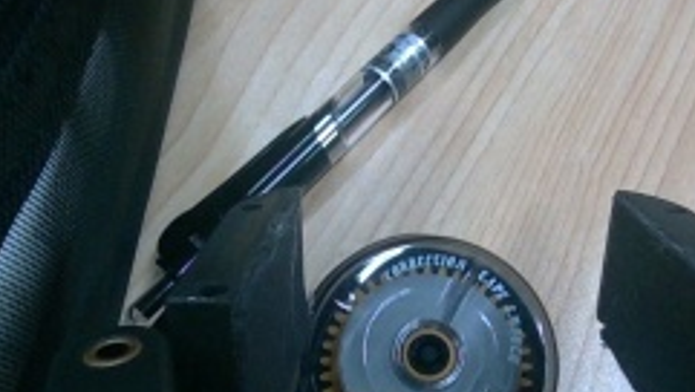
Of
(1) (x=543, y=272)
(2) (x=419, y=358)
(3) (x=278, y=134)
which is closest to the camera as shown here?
(2) (x=419, y=358)

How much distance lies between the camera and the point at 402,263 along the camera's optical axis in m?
0.122

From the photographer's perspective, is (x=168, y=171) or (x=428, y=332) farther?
(x=168, y=171)

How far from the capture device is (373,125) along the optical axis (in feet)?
0.509

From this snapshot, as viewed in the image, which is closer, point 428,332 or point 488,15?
point 428,332

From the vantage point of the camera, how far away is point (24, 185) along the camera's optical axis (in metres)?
0.074

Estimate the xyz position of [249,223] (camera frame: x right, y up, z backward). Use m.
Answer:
(-0.014, -0.004, -0.093)

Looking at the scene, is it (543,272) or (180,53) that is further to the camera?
(180,53)

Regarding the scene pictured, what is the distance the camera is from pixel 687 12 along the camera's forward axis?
17.3cm

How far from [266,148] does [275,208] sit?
50 millimetres

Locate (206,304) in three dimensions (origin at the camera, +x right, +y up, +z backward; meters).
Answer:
(-0.016, -0.012, -0.072)

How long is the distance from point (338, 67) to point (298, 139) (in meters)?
0.032

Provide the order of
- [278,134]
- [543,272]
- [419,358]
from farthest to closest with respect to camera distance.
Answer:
[278,134] > [543,272] > [419,358]

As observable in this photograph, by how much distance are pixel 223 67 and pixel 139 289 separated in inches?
2.48

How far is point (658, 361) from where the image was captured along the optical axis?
81 mm

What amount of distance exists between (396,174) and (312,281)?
1.30 inches

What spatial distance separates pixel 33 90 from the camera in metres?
0.075

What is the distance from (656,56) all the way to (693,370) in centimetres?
11.8

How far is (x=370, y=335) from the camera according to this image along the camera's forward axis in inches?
4.61

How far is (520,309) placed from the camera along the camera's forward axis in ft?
0.383

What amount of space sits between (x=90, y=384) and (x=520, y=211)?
105 millimetres

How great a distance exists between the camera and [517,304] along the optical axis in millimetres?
117

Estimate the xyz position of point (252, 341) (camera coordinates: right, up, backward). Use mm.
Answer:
(-11, -18, -76)
